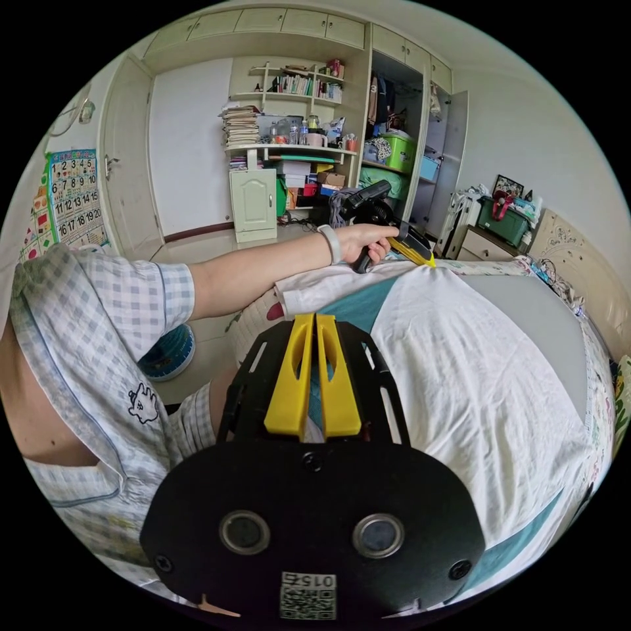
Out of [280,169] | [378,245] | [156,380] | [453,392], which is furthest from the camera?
[280,169]

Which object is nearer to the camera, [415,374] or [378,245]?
[415,374]

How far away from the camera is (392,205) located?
192.0 centimetres

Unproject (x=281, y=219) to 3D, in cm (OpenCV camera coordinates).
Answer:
(-36.7, -121.9, 202.2)

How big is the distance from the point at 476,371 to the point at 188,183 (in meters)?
2.66

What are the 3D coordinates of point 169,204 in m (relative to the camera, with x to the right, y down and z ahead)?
(-1.697, -1.406, 1.569)

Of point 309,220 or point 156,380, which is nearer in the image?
point 156,380

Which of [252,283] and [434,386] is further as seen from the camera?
[252,283]

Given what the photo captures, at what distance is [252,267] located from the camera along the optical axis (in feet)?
0.81

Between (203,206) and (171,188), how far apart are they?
468mm

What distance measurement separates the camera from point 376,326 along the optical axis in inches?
6.67

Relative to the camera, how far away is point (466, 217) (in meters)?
1.29

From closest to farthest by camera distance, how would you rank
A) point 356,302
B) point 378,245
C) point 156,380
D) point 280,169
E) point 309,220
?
1. point 356,302
2. point 378,245
3. point 156,380
4. point 280,169
5. point 309,220

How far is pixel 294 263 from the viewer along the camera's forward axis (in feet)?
0.85

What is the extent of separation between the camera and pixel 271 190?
4.868ft

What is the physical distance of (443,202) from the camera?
5.851 feet

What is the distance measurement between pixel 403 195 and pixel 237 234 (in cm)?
194.6

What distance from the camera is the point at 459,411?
0.11m

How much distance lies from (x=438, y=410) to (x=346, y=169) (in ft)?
7.32

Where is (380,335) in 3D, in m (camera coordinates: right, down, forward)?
(0.062, 0.012, 0.162)

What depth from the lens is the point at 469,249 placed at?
1327 mm

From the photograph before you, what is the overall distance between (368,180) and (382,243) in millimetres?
2072

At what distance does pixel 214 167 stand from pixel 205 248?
3.316 ft
